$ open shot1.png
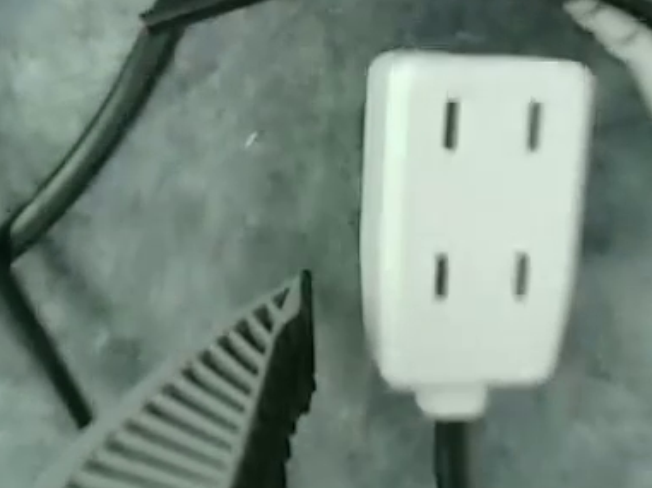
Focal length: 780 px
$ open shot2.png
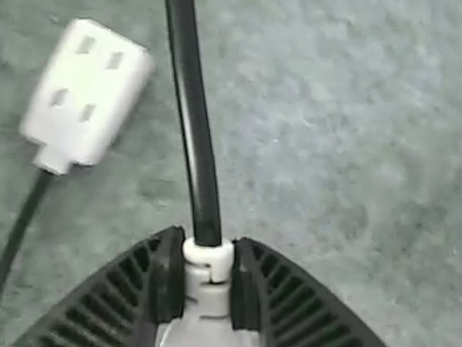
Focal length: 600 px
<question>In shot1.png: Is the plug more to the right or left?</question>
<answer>right</answer>
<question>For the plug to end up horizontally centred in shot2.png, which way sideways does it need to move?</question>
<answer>right</answer>
